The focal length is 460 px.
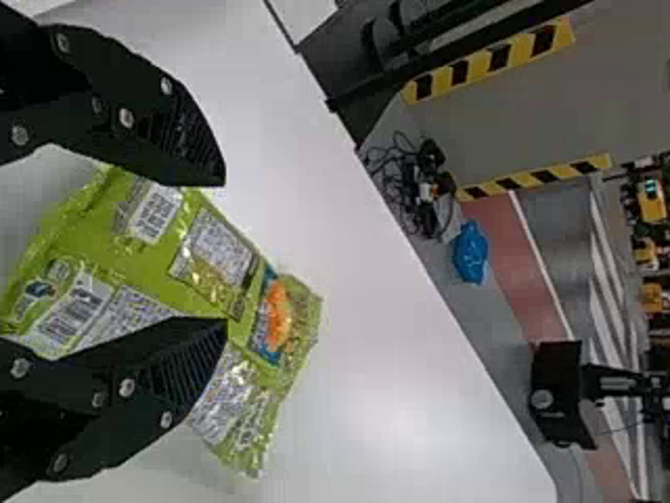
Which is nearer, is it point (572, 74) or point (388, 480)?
point (388, 480)

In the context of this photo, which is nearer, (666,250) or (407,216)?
(407,216)

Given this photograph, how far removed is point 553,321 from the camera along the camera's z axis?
371.7 cm

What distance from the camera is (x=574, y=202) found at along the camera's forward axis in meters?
5.137

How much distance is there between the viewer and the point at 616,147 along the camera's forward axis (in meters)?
1.935

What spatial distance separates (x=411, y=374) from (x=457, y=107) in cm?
184.3

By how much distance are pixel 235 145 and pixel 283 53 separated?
5.23 inches

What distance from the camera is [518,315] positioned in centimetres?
306.4

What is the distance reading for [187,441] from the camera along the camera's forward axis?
352 millimetres

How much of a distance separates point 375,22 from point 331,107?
797mm

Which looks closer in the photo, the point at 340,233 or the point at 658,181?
the point at 340,233

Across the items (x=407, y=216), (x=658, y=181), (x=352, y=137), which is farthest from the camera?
(x=658, y=181)

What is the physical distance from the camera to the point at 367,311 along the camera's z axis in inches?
21.28

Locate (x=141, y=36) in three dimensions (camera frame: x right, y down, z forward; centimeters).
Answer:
(-15.2, -17.0, 37.1)

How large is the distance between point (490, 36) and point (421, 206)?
99.5cm

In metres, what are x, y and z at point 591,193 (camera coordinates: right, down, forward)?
(3.614, -0.814, 6.090)

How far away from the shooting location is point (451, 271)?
7.702ft

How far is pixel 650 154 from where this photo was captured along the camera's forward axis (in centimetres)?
189.1

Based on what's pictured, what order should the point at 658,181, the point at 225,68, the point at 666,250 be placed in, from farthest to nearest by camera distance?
the point at 666,250, the point at 658,181, the point at 225,68

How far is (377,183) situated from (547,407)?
197.0 cm

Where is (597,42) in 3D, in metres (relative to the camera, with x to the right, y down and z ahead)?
(1.056, -0.841, 1.727)

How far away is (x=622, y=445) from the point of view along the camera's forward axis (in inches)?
208.61

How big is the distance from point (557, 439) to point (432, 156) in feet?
7.094
